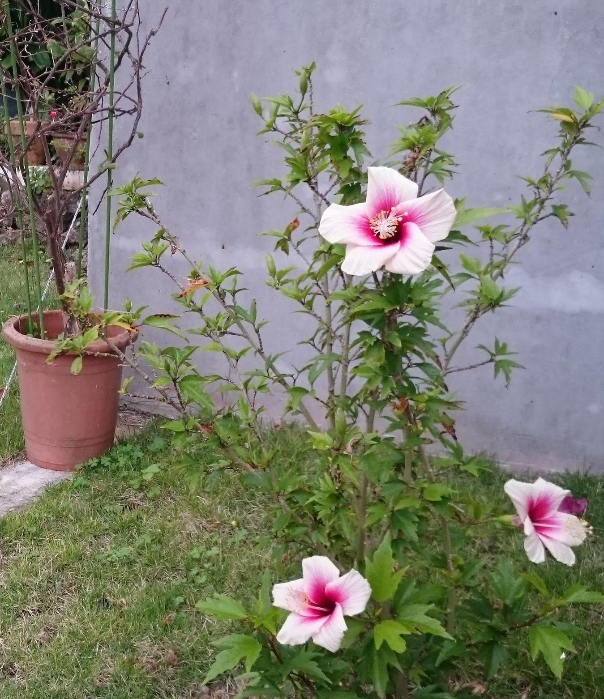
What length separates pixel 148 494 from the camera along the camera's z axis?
122 inches

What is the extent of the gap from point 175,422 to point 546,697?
1301 millimetres

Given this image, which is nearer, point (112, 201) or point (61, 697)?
point (61, 697)

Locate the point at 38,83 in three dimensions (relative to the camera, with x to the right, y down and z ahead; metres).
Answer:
(-1.11, -1.12, 3.25)

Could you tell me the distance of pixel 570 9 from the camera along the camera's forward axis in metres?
3.00

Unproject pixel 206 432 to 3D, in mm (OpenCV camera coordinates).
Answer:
(-225, 196, 1783)

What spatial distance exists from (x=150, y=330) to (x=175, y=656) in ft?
6.51

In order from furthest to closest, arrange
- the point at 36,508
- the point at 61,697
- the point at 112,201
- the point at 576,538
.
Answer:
1. the point at 112,201
2. the point at 36,508
3. the point at 61,697
4. the point at 576,538

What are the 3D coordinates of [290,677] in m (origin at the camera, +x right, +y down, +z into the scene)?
(-0.02, 0.65, 1.48)

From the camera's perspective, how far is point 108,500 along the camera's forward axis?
10.1 feet

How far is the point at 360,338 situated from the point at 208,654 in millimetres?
1321

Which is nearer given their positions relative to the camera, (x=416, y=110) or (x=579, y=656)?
(x=579, y=656)

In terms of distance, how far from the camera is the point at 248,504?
3.08m

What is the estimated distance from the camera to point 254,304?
6.59ft

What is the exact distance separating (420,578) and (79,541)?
49.9 inches

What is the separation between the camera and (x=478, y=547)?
110 inches

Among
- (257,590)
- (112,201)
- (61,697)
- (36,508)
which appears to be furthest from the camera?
(112,201)

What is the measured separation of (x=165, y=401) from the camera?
192 cm

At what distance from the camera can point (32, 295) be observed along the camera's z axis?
5.28m

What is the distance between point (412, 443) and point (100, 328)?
113 centimetres

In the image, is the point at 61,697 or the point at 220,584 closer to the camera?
the point at 61,697

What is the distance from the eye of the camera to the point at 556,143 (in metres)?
3.10

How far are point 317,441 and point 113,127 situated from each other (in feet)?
8.75
